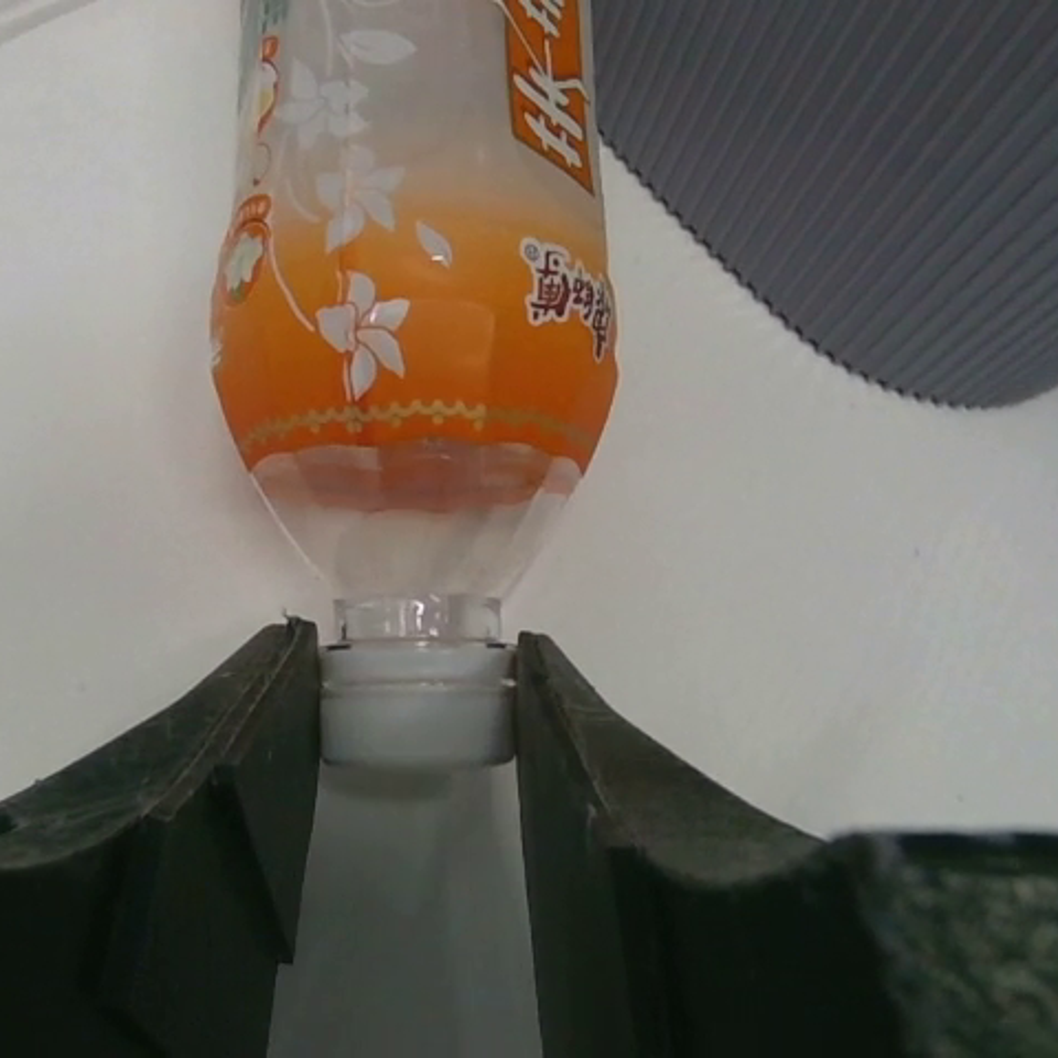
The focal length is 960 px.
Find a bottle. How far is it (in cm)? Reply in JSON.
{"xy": [411, 285], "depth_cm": 12.6}
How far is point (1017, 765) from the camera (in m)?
0.19
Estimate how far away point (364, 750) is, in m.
0.13
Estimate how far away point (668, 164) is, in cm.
23.0
